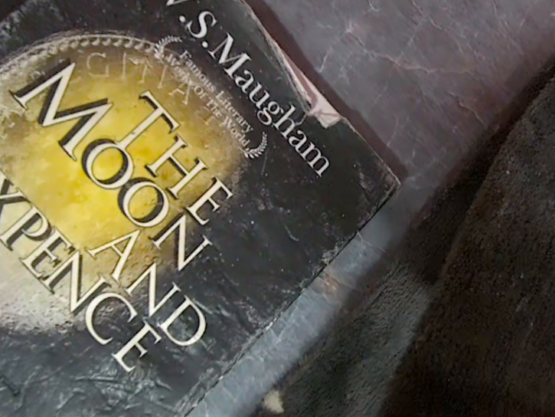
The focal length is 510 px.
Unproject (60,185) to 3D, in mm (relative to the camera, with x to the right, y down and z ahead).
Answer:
(-75, -8, 200)

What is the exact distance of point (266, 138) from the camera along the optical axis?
0.205m

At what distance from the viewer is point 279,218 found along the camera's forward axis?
201mm

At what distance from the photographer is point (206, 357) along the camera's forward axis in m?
0.194

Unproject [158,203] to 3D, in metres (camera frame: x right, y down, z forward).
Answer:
(-0.042, -0.002, 0.201)

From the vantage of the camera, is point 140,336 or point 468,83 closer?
point 140,336

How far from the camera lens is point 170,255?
19.9 centimetres

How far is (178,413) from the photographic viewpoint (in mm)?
192

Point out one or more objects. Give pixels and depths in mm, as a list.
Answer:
- book (14, 257): 197 mm

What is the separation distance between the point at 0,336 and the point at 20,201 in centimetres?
4.4

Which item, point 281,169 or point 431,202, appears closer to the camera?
point 281,169

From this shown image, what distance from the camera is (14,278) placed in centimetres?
19.6

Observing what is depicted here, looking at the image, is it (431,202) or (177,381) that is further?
(431,202)

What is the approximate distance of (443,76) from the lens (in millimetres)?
232

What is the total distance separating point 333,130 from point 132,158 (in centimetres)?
7.6

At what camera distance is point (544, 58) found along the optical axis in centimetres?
23.5

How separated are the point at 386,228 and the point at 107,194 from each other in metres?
0.112

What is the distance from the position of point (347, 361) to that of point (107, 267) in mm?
99
